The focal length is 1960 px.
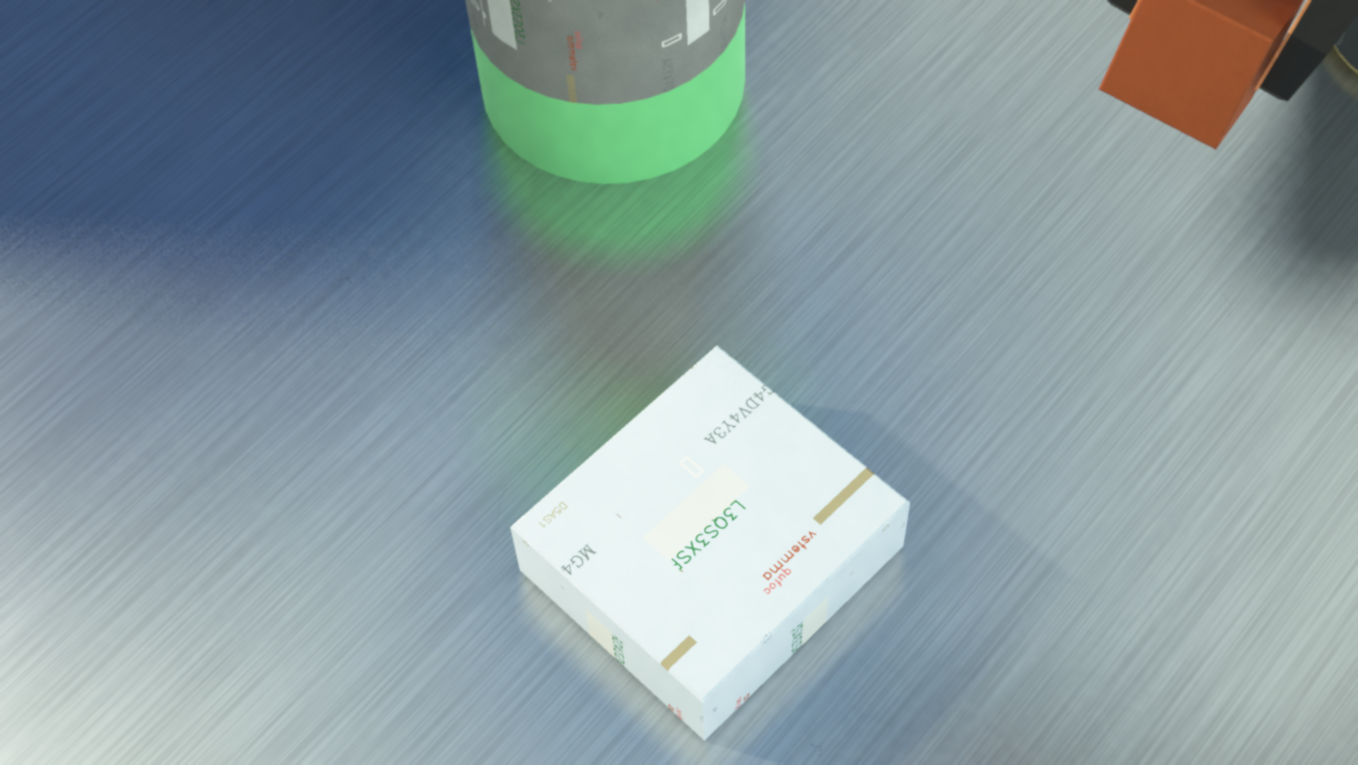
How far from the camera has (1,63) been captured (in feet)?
2.185

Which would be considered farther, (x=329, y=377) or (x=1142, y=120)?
(x=1142, y=120)

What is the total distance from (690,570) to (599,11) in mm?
163

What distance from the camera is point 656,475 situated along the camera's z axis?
0.544m

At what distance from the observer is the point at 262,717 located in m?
0.541

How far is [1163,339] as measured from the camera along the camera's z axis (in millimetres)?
596

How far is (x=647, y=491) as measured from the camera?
54.2 centimetres

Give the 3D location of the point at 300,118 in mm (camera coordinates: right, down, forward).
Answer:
(-126, -87, 650)

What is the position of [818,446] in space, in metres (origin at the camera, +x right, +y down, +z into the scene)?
(0.039, 0.018, 0.548)

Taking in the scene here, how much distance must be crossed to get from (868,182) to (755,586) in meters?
0.163

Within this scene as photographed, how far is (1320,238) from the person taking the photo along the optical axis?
24.18 inches

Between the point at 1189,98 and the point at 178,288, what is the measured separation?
357mm

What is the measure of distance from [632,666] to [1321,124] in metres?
0.291

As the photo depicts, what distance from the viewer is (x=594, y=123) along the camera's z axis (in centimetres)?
60.7

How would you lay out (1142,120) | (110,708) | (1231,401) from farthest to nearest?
(1142,120)
(1231,401)
(110,708)

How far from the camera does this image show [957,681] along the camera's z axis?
54.1cm

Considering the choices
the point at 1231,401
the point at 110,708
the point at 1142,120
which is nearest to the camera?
the point at 110,708

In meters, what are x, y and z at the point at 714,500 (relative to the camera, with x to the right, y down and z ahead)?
(0.010, 0.032, 0.540)

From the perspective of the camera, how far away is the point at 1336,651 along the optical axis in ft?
1.780

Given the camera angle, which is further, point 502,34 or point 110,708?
point 502,34

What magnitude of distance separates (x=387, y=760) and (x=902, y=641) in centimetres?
14.6

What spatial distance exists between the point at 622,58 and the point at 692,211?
0.065 m

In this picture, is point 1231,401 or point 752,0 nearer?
point 1231,401
